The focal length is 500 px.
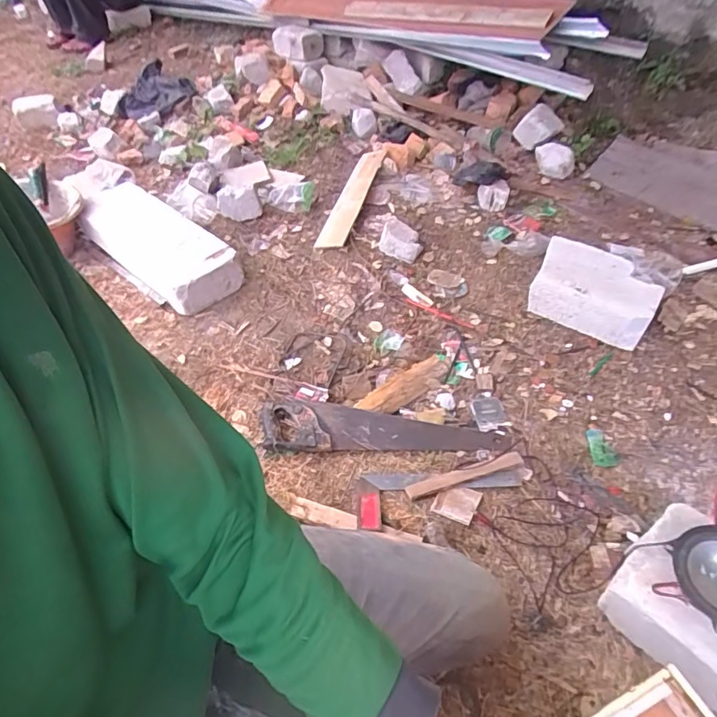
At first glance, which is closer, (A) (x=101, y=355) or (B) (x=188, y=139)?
(A) (x=101, y=355)

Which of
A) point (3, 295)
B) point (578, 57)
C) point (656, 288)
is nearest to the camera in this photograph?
point (3, 295)

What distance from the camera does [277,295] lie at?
4.303 ft

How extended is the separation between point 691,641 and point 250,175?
1.640m

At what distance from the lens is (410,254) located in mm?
1374

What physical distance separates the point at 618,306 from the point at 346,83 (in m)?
1.346

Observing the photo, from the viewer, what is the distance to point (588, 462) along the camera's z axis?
948mm

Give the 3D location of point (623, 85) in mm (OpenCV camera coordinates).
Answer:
(861, -885, 1612)

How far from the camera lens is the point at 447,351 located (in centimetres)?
117.4

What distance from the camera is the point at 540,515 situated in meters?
0.869

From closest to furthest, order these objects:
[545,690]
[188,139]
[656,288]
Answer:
[545,690], [656,288], [188,139]

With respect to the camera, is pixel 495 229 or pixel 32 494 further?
pixel 495 229

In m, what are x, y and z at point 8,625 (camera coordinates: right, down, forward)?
(-0.164, 0.125, 0.233)

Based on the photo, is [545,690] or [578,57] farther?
[578,57]

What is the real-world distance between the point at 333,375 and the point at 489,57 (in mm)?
1195

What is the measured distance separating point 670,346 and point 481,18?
1.141 m

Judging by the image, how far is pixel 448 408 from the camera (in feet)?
3.516

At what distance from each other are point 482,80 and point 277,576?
6.097 feet

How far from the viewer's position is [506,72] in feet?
5.177

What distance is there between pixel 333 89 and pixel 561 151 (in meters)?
0.896

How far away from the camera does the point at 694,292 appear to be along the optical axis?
3.990 ft

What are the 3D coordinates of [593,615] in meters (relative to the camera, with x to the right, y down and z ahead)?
(0.353, 0.386, 0.747)

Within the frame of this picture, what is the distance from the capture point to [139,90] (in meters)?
2.114
